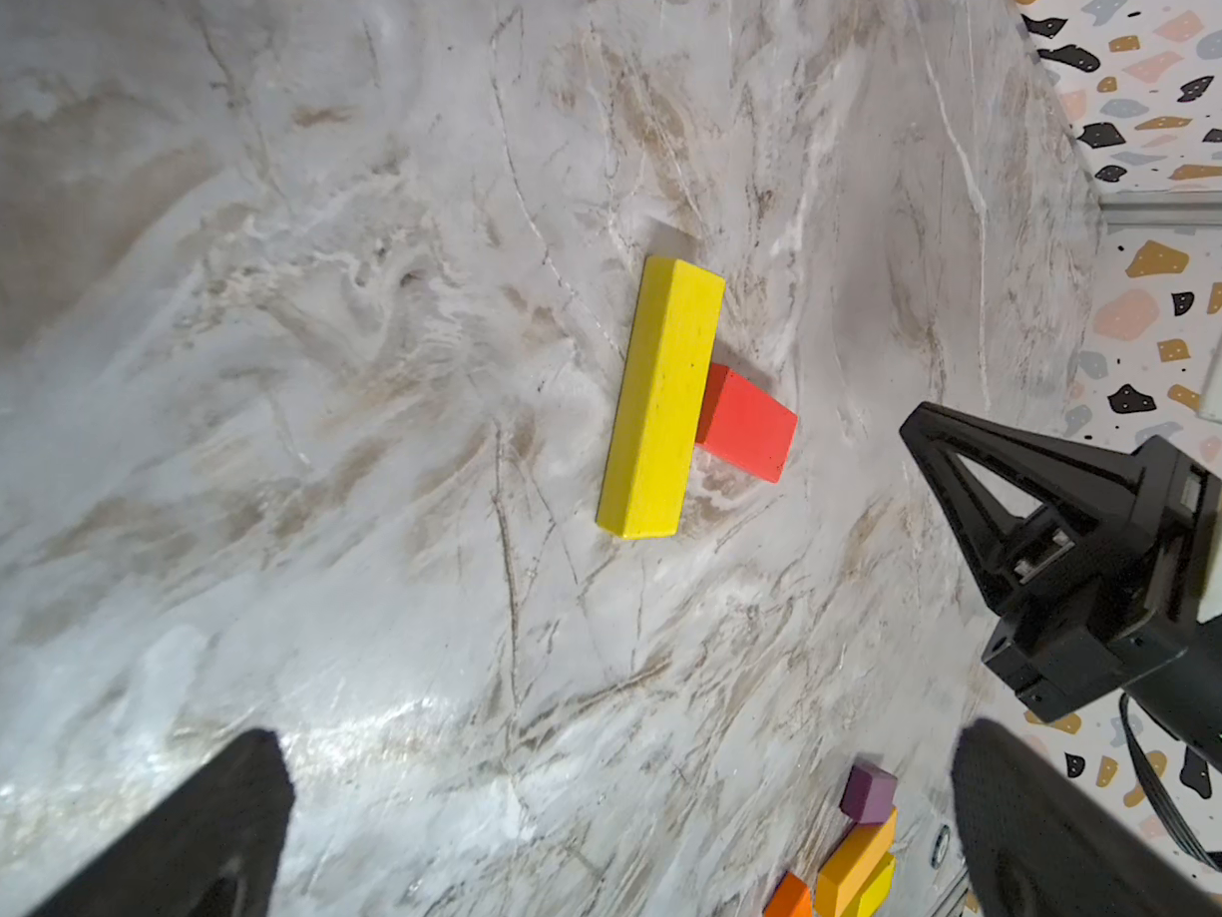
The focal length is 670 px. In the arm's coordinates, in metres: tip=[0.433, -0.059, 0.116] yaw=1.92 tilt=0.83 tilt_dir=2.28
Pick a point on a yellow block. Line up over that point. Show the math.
Yellow block: pixel (668, 351)
Spot straight below the gripper: (322, 535)
Gap right in the image ≈ 0.111 m
Gap up in the image ≈ 0.030 m
Image right, in the arm's axes = (cos(yaw), sin(yaw)) = (cos(1.92), sin(1.92)) = (-0.342, 0.940)
Image up, in the arm's axes = (-sin(yaw), cos(yaw)) = (-0.940, -0.342)
Move = gap right × image right + gap up × image up = 0.111 × (-0.342, 0.940) + 0.030 × (-0.940, -0.342) = (-0.066, 0.094) m
New position = tip + move = (0.433, -0.059) + (-0.066, 0.094) = (0.367, 0.035) m
Length of the move = √((-0.066)² + 0.094²) = 0.115 m
Already lined up (within 0.02 m)? 0.115 ≥ 0.02, so no
